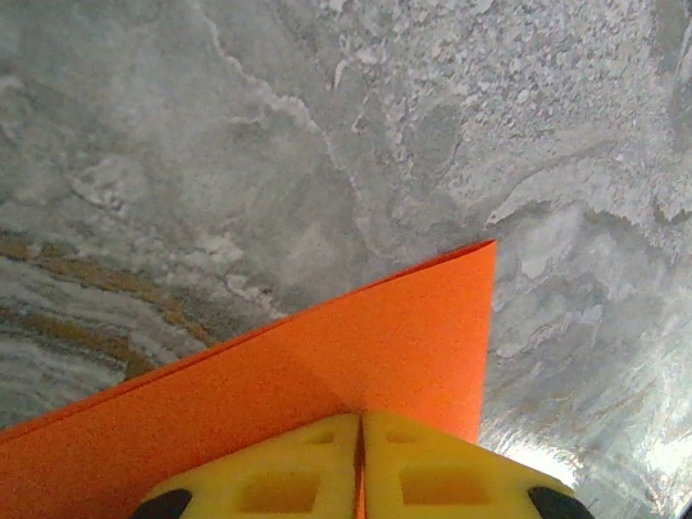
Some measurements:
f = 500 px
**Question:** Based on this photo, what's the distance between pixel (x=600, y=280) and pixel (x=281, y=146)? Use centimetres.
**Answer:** approx 11 cm

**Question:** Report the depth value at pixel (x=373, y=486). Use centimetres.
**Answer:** Pixel (x=373, y=486) sits about 7 cm away.

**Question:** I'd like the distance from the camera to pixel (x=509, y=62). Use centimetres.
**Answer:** The camera is 9 cm from pixel (x=509, y=62).

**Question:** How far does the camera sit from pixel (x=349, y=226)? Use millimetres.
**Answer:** Its depth is about 77 mm.

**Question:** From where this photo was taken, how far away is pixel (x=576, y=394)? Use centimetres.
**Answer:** 16 cm or so.

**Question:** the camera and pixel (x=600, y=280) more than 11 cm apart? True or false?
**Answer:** true

